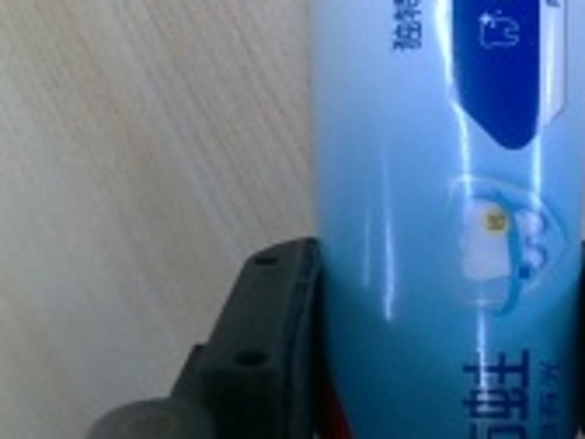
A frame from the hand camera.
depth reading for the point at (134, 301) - 0.128 meters
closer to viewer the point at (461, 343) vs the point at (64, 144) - the point at (461, 343)
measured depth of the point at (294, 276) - 0.086 meters
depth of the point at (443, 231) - 0.077 meters
